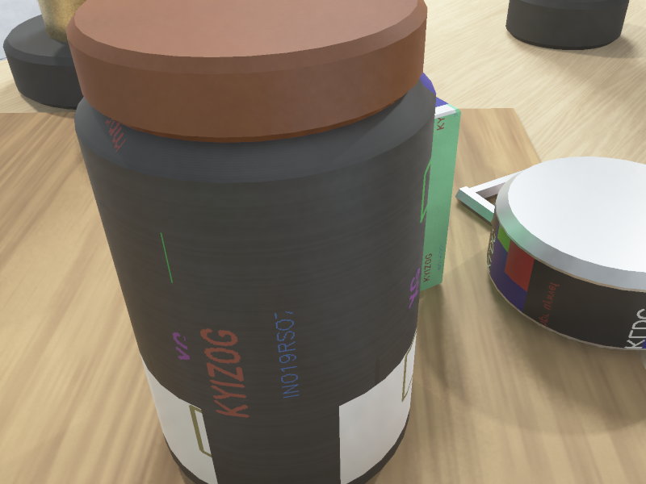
Does the gap between the lens and the jar located at (264, 221) exceed 0.06 m? Answer yes or no.
Answer:
yes
The point at (367, 124) — depth?
Answer:
0.112 m
Range to the point at (271, 123)?
Answer:
0.103 m
distance from camera to the point at (386, 62)?
Answer:
0.107 m
Report the depth value at the point at (434, 106).
Answer:
0.128 m
How far do you reckon the jar located at (264, 221) is from the point at (367, 124)?
Answer:
0.026 m
What's the as-the-crow-flies distance from the point at (434, 106) to the point at (10, 241)?
Answer:
0.226 m
Need to know the nearer one: the point at (10, 241) or the point at (243, 127).
Answer:
the point at (243, 127)
